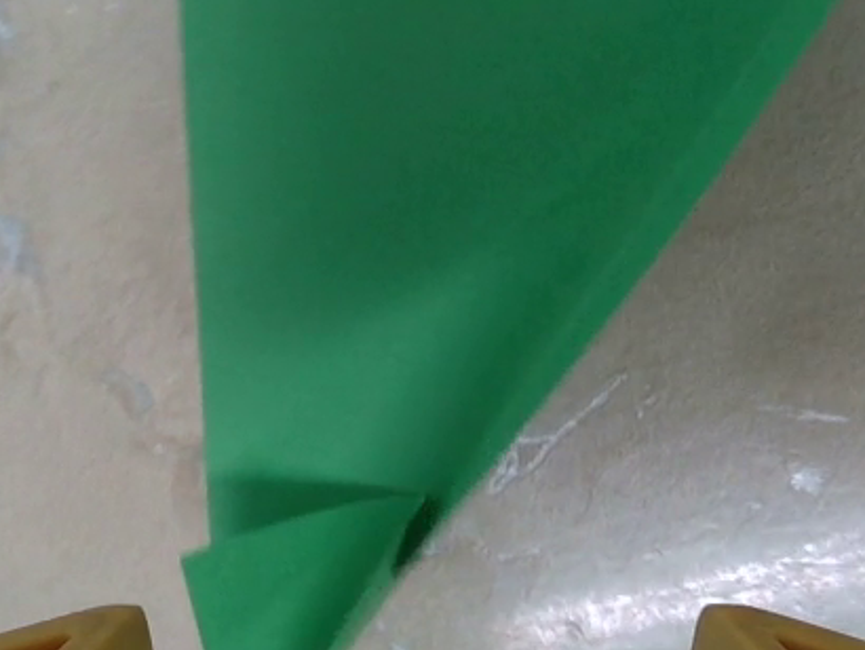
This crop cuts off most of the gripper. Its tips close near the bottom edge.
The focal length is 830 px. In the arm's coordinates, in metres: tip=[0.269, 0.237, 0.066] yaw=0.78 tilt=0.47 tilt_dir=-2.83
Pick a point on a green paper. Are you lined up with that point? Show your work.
Green paper: at (479, 64)
Spot straight below the gripper: (555, 472)
Gap right in the image ≈ -0.014 m
Gap up in the image ≈ 0.065 m
Image right, in the arm's axes = (cos(yaw), sin(yaw)) = (cos(0.78), sin(0.78)) = (0.711, 0.703)
Image up, in the arm's axes = (-sin(yaw), cos(yaw)) = (-0.703, 0.711)
Move = gap right × image right + gap up × image up = -0.014 × (0.711, 0.703) + 0.065 × (-0.703, 0.711) = (-0.056, 0.036) m
Goal = tip + move = (0.269, 0.237) + (-0.056, 0.036) = (0.213, 0.273) m
Distance to move = √((-0.056)² + 0.036²) = 0.067 m
Lined up (within 0.02 m)? 0.067 ≥ 0.02, so no
